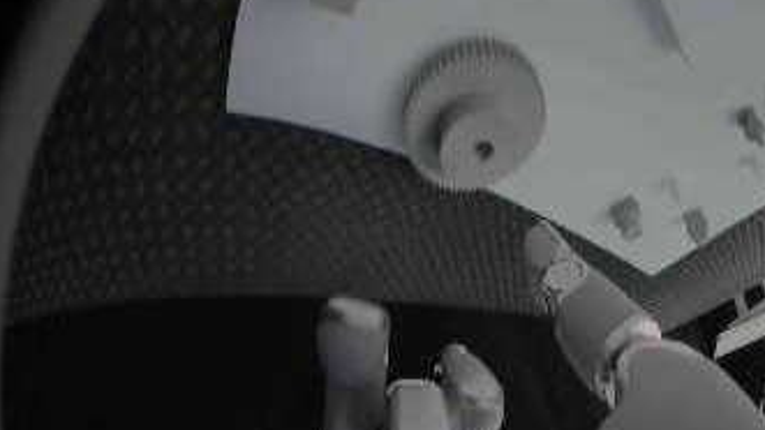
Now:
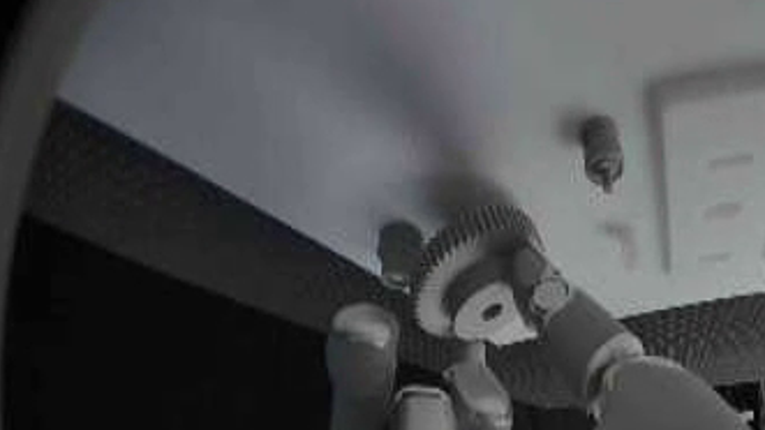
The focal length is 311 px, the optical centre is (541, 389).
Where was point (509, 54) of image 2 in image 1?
[713, 90]
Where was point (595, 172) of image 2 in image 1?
[753, 138]
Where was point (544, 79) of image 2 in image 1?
[726, 97]
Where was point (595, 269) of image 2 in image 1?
[732, 189]
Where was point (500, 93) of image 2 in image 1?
[705, 108]
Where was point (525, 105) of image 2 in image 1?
[715, 111]
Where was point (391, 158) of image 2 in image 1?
[639, 154]
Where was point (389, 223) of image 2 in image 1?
[619, 197]
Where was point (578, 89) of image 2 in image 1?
[740, 97]
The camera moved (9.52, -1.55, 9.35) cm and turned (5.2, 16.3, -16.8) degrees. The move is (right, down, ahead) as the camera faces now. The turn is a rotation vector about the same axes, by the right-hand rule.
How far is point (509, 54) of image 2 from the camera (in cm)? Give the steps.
In image 1: (713, 90)
Lens distortion: too large to triangulate
Depth ≈ 6.9 cm
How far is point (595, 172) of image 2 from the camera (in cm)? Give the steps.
In image 1: (753, 138)
Lens distortion: too large to triangulate
Depth ≈ 9.3 cm
